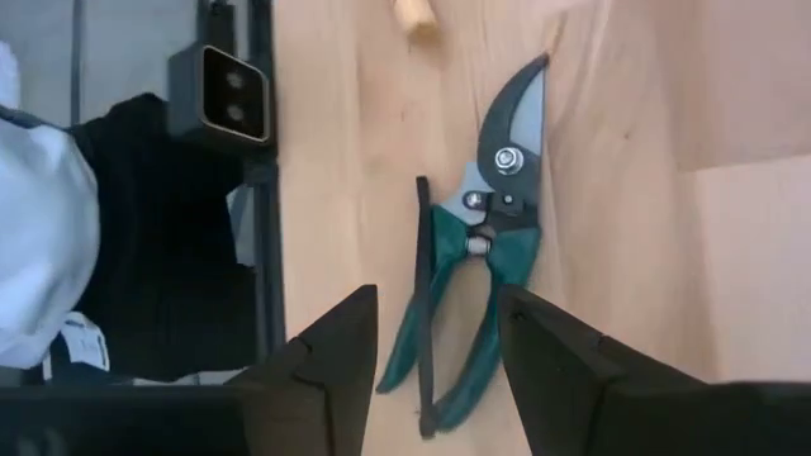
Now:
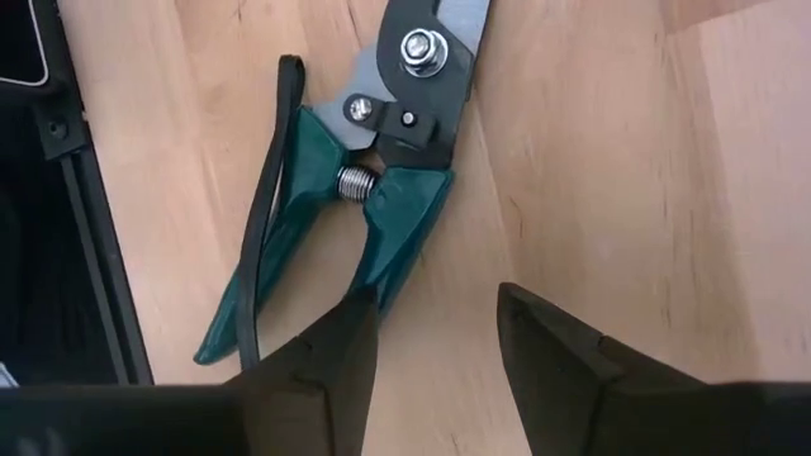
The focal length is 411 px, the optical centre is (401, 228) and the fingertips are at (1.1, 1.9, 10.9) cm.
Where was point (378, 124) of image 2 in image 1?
[487, 207]
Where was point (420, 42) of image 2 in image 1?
[506, 155]
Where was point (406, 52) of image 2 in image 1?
[498, 161]
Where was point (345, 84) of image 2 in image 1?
[461, 184]
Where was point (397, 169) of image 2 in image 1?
[504, 231]
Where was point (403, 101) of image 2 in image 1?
[500, 191]
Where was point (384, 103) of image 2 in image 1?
[489, 193]
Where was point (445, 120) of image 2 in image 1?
[531, 200]
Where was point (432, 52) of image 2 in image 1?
[515, 160]
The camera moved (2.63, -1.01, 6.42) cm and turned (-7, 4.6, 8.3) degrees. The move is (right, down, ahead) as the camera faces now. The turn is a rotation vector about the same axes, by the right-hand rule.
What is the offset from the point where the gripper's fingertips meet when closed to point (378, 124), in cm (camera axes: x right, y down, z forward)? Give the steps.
Same point in image 1: (487, 207)
Lens distortion: small
With the camera's turn undone = (487, 207) rotated by (7, -4.6, -8.3) degrees = (447, 147)
Disparity in x = 447 - 378 = 69 px
Pixels from centre = 447 - 401 = 46 px
Depth = (focal length * move right - pixels from centre * move ahead) / disparity = (411 * 2.63 - 46 * 6.42) / 69 = (1080.93 - 295.32) / 69 = 785.61 / 69 = 11.4 cm
Right of the camera = (x - centre x) * depth / focal length = (378 - 401) * 11.4 / 411 = -0.6 cm
Down from the camera = (y - centre y) * depth / focal length = (124 - 228) * 11.4 / 411 = -2.9 cm
From the fingertips = (right, down, depth) - fingertips = (-0.6, -2.9, 11.4) - (1.1, 1.9, 10.9) = (-1.7, -4.8, 0.5) cm
Between the fingers? no
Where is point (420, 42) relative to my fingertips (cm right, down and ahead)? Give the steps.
Same point in image 1: (506, 155)
Lens distortion: small
With the camera's turn undone = (506, 155) rotated by (7, -4.6, -8.3) degrees = (459, 91)
Disparity in y = 91 - 42 = 49 px
Pixels from centre = 91 - 228 = -137 px
Depth = (focal length * move down - pixels from centre * move ahead) / disparity = (411 * (-1.01) - (-137) * 6.42) / 49 = (-415.11 - (-879.54)) / 49 = 464.43 / 49 = 9.5 cm
Right of the camera = (x - centre x) * depth / focal length = (420 - 401) * 9.5 / 411 = 0.4 cm
Down from the camera = (y - centre y) * depth / focal length = (42 - 228) * 9.5 / 411 = -4.3 cm
From the fingertips = (right, down, depth) - fingertips = (0.4, -4.3, 9.5) - (1.1, 1.9, 10.9) = (-0.7, -6.2, -1.4) cm
Between the fingers? no
